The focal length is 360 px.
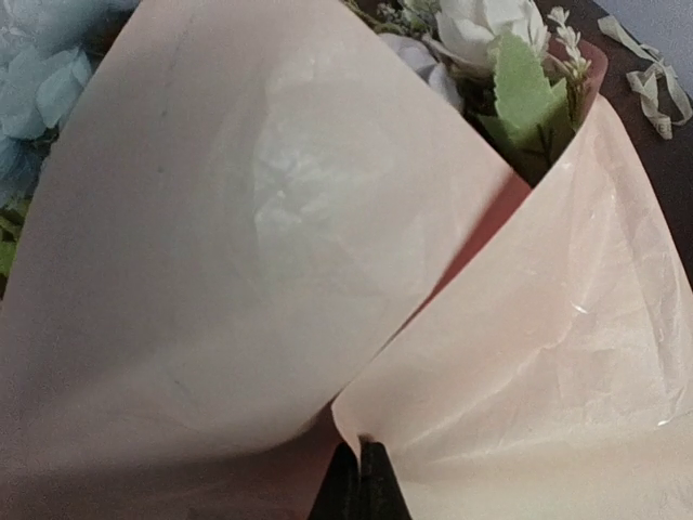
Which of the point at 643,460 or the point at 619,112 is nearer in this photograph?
the point at 643,460

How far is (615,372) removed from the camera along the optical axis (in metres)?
0.176

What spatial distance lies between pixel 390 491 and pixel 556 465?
0.447 feet

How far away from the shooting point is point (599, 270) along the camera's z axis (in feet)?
0.643

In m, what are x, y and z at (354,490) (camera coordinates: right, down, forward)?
(0.000, 0.050, 0.073)

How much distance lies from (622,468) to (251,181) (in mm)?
256

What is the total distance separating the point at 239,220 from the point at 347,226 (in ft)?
0.152

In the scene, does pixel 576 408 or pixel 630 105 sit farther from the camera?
pixel 630 105

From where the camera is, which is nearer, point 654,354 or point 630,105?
point 654,354

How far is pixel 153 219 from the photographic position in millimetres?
139

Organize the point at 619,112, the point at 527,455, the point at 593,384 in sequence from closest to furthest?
the point at 527,455, the point at 593,384, the point at 619,112

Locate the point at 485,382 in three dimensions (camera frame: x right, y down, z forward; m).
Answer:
(0.058, 0.050, 0.150)

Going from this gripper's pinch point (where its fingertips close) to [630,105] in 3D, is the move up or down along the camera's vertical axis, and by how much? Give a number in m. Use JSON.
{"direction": "up", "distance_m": 0.242}

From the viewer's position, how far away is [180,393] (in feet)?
0.438

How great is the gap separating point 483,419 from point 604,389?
0.305ft

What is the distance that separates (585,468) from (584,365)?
0.059 m

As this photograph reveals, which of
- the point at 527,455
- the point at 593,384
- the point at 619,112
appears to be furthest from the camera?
the point at 619,112

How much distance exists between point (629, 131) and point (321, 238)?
1.143 feet

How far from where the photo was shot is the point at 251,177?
0.493 feet

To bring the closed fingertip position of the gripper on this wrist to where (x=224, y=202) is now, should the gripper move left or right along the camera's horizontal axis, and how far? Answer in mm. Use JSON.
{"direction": "left", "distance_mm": 57}

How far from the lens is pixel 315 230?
0.506 ft

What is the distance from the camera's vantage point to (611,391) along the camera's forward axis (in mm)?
171

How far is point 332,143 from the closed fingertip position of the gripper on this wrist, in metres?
0.128

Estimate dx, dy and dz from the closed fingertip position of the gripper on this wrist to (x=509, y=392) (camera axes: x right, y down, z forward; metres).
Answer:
(0.072, 0.004, 0.062)

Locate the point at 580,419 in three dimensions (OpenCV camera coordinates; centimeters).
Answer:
(12.3, 8.1, 16.2)

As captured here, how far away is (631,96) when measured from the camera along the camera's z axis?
31.5 centimetres

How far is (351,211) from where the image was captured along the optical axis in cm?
15.8
